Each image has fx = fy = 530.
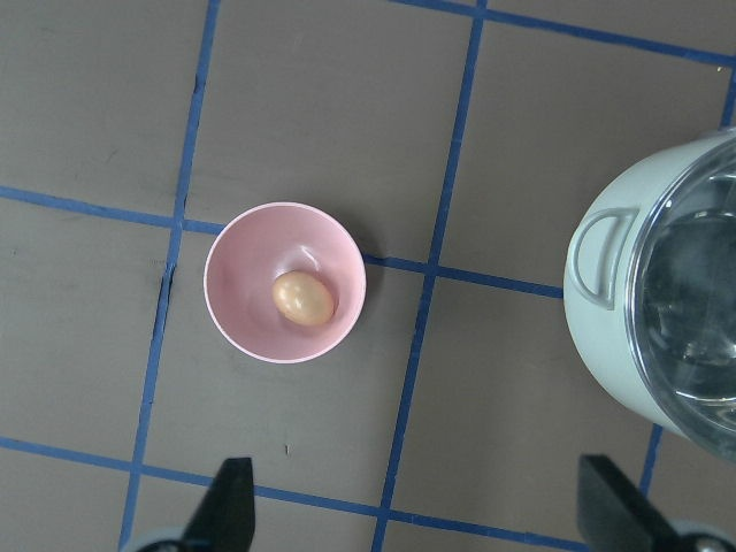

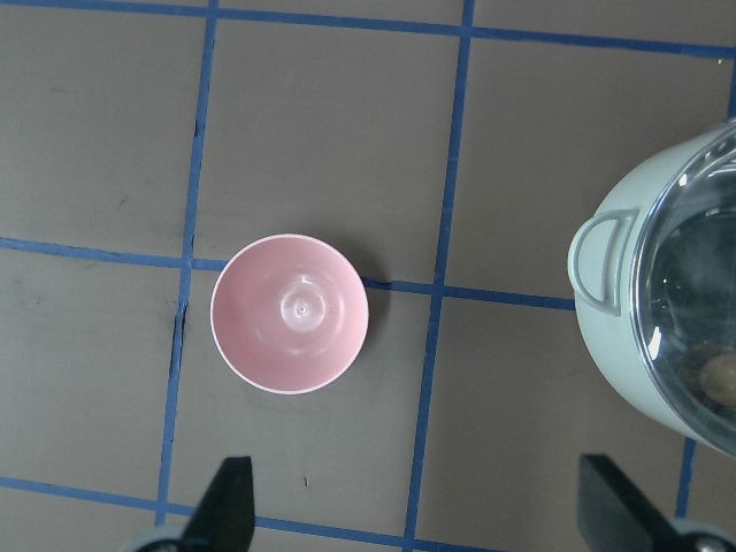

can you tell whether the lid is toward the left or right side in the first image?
right
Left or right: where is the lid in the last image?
right
